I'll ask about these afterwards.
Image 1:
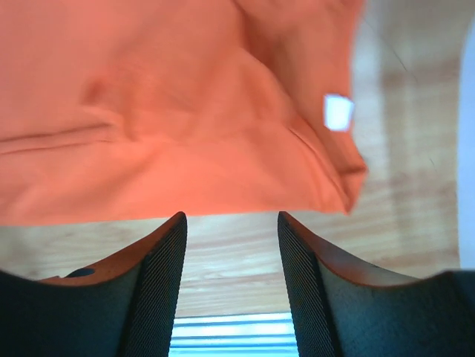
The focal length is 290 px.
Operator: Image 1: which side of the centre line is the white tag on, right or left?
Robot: Right
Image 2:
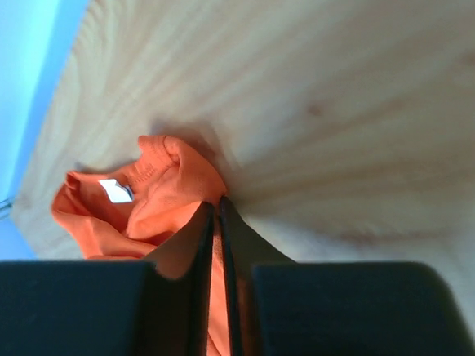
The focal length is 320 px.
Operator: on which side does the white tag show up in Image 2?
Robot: Left
